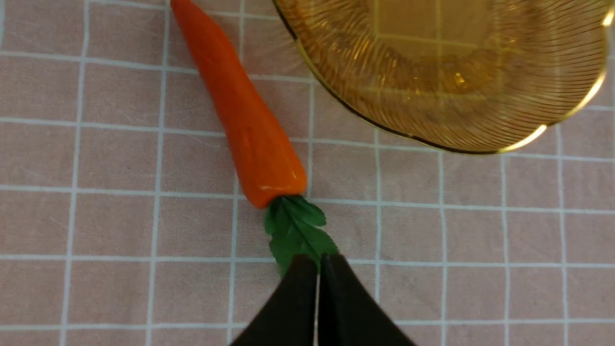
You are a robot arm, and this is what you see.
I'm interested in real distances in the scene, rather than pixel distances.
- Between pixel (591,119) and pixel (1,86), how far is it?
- The distance is about 42.5 centimetres.
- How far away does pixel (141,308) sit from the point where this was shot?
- Pixel (141,308) sits about 25.9 centimetres away.
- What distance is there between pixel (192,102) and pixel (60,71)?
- ~8.0 centimetres
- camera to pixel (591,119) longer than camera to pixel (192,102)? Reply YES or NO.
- YES.
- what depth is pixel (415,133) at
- It's about 28.6 centimetres away.
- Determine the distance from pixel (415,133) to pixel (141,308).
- They're about 20.3 centimetres apart.
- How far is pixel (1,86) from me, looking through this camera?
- The camera is 26.0 centimetres from pixel (1,86).
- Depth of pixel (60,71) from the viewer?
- Estimated at 26.8 centimetres.
